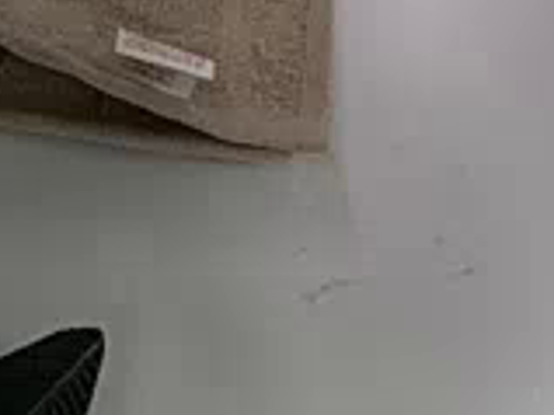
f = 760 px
**Question:** Which sits in front relative to the camera, the small white label located at (165, 54) or the point at (350, 74)?
Options: the point at (350, 74) | the small white label located at (165, 54)
**Answer:** the small white label located at (165, 54)

**Question:** Say the depth of the point at (304, 298).
Options: 38.5cm | 62.8cm | 23.6cm
**Answer:** 23.6cm

**Question:** What's nearer the camera in this picture, the point at (398, 137) or the point at (182, 371)?
Options: the point at (182, 371) | the point at (398, 137)
**Answer:** the point at (182, 371)

**Question:** The point at (385, 364) — depth?
Options: 45.3cm | 168.2cm | 23.5cm | 87.3cm
**Answer:** 23.5cm

**Question:** The small white label located at (165, 54) to the point at (304, 298), how far?
Options: 8.4cm | 15.4cm | 4.5cm
**Answer:** 8.4cm

**Question:** Looking at this photo, what's the depth of the point at (88, 176)?
Options: 15.6cm | 34.5cm | 10.4cm | 23.2cm
**Answer:** 23.2cm

**Question:** Between the point at (217, 210) and the point at (350, 74), how far is it?
Options: 7.4cm | 3.9cm
**Answer:** 7.4cm

